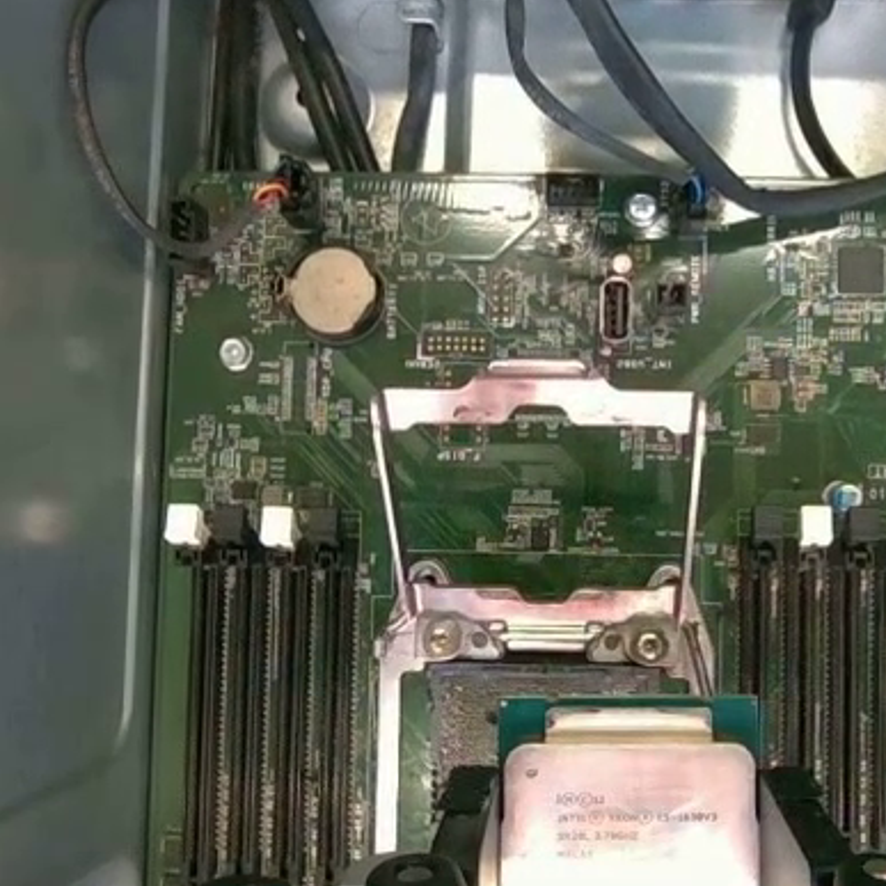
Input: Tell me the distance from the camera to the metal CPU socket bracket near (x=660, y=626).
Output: About 203 mm.
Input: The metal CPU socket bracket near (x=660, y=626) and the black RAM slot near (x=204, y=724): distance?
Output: About 106 mm.
